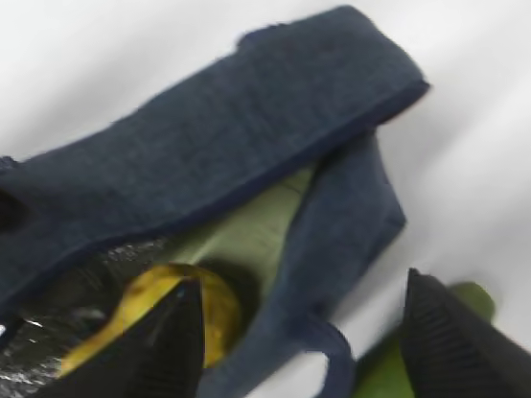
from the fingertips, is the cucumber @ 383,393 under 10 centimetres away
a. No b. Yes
a. No
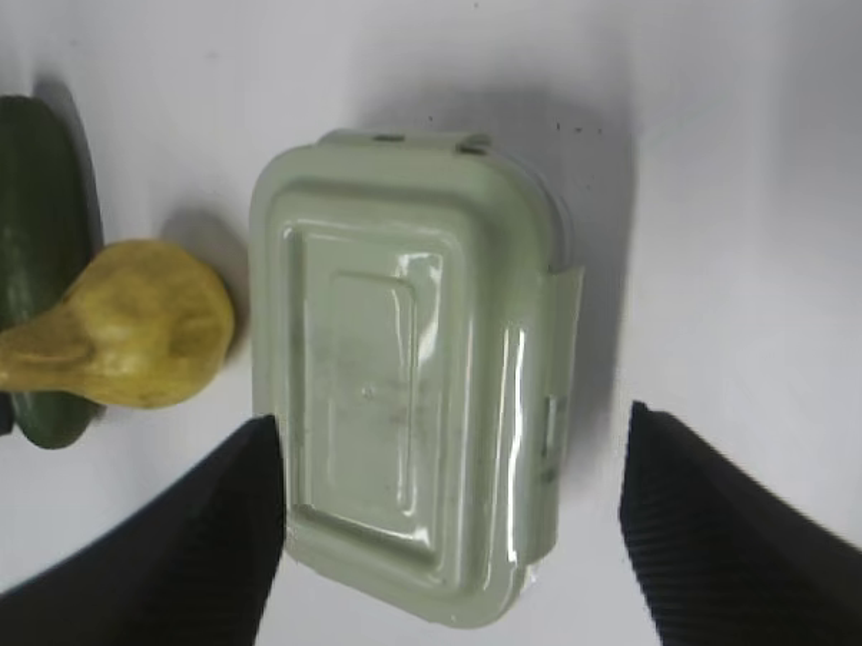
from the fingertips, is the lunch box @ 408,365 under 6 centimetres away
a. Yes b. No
b. No
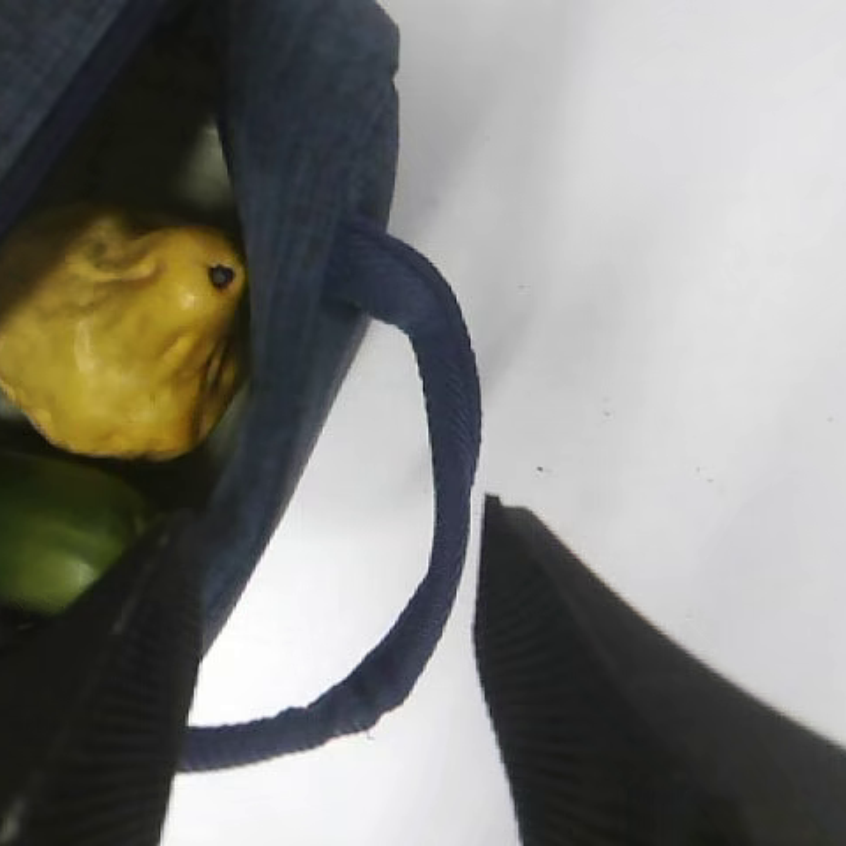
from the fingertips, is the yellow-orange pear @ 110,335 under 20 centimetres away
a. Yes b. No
a. Yes
